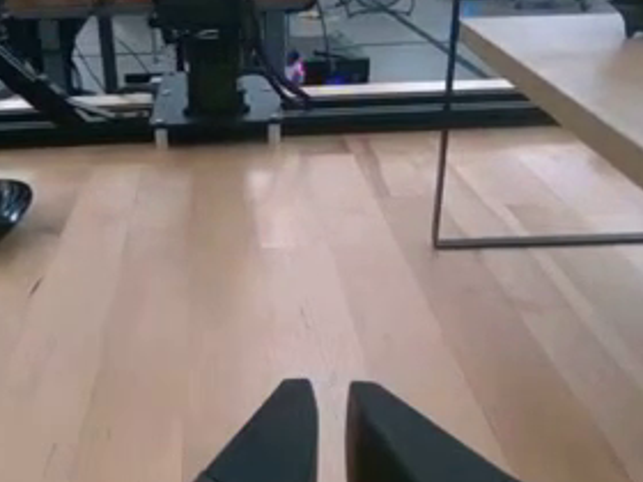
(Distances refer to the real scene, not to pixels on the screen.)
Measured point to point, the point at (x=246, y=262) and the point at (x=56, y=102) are 34 centimetres apart.
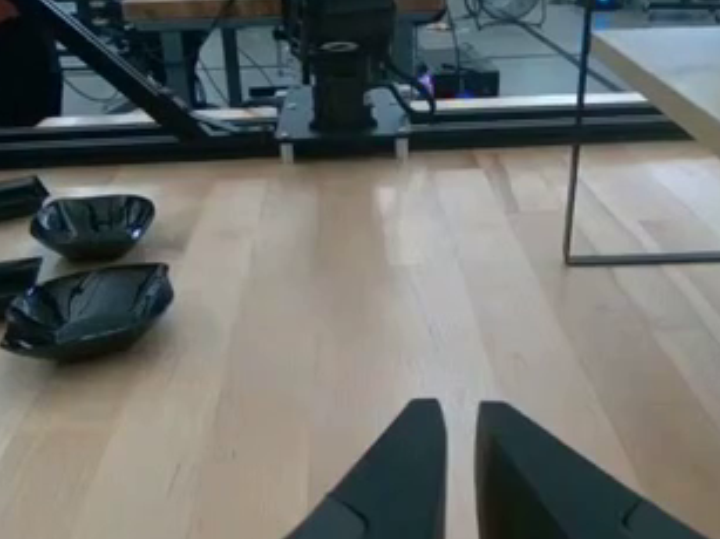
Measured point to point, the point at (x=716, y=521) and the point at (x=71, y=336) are 34 centimetres apart.
